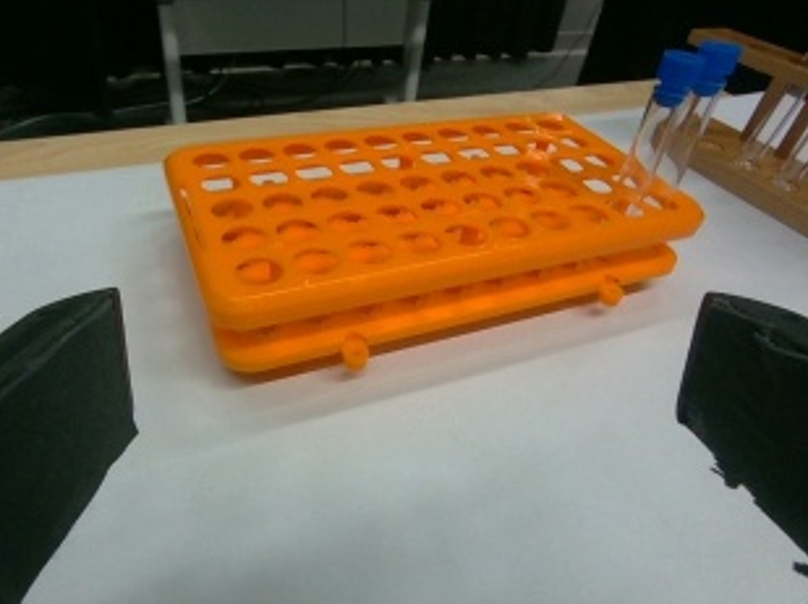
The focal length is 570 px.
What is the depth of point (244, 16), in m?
1.609
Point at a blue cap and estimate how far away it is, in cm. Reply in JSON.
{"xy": [678, 69], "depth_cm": 23.1}
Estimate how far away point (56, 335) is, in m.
0.071
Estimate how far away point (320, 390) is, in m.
0.235
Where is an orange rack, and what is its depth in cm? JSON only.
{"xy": [375, 236], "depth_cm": 23.7}
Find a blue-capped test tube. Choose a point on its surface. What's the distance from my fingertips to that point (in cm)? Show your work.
Where the fingertips would meet: pixel (398, 328), depth ≈ 11.4 cm
Blue-capped test tube: pixel (644, 166), depth ≈ 26.2 cm
Ahead = object depth − fingertip depth = 26.2 − 11.4 = 14.8 cm
Right of the fingertips ≈ 12.7 cm
Down from the fingertips ≈ -6.6 cm
Total distance = √(ahead² + right² + down²) = √(14.8² + 12.7² + (-6.6)²) = 20.6 cm
